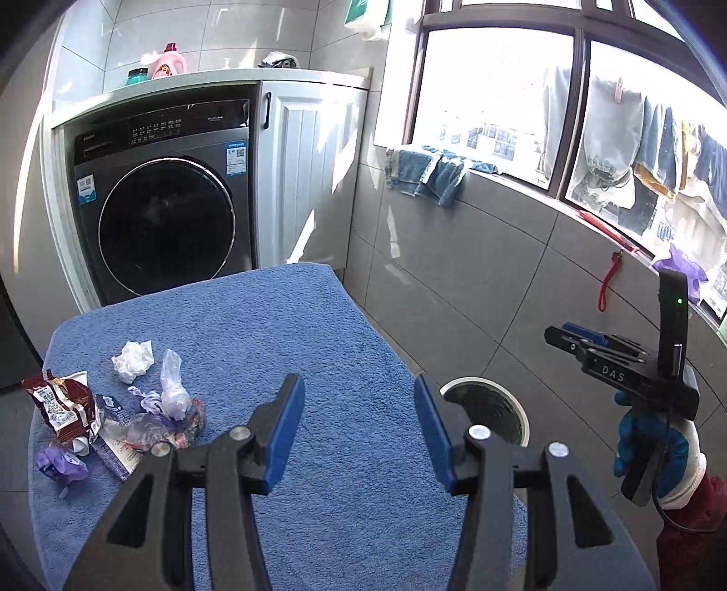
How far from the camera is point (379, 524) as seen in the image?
20.3 centimetres

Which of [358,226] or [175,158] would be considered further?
[358,226]

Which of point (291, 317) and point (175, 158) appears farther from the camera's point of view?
point (175, 158)

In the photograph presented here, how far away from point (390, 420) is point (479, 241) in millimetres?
546

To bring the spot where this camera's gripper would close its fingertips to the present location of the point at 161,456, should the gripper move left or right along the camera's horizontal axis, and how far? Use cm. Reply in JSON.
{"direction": "left", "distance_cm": 5.8}

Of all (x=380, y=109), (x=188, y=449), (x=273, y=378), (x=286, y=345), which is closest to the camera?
(x=188, y=449)

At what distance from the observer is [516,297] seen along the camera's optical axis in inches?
24.13

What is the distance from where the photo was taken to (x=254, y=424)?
0.080m

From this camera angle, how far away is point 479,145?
2.359 feet

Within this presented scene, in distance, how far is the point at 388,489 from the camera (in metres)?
0.234

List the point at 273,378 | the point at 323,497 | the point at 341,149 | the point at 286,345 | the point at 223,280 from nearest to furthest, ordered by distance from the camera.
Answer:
1. the point at 323,497
2. the point at 273,378
3. the point at 286,345
4. the point at 223,280
5. the point at 341,149

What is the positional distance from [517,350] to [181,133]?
1113mm

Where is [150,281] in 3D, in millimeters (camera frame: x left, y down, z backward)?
(704, -83, -745)

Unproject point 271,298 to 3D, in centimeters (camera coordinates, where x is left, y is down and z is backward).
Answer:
(14.7, -1.3, -45.2)

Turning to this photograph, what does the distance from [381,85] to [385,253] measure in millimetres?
644

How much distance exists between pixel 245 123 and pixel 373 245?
654 millimetres

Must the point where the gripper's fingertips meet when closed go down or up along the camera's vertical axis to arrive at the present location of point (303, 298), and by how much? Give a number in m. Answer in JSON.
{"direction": "up", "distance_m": 0.048}

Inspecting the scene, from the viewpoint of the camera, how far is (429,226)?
0.799m

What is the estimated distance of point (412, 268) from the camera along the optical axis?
91.8 centimetres

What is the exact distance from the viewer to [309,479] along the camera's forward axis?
9.25 inches

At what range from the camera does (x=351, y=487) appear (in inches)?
9.22

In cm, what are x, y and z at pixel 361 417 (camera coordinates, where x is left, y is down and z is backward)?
(-0.3, 12.8, -30.4)

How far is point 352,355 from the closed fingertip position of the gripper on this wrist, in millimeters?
251

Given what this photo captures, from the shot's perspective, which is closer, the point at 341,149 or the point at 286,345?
the point at 286,345

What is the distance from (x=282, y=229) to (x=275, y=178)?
20.4 cm

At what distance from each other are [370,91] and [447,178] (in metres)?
0.515

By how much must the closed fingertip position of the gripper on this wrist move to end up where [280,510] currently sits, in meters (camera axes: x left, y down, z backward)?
(0.074, 0.157, -0.073)
